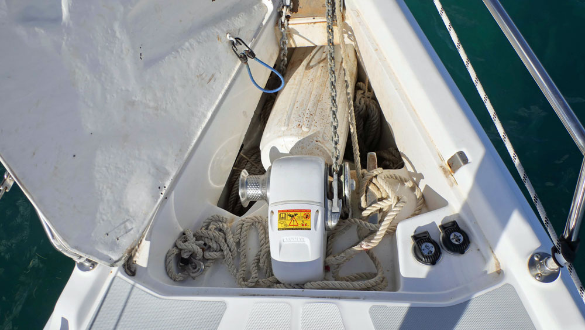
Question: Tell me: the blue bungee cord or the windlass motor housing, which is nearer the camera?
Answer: The windlass motor housing.

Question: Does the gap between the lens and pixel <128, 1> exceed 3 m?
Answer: No.

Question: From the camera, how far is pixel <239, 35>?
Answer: 1.67 m.

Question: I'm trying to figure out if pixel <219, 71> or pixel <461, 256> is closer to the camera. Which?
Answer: Pixel <461, 256>.

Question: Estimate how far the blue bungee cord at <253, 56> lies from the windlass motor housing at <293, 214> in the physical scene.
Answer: 0.62 m.

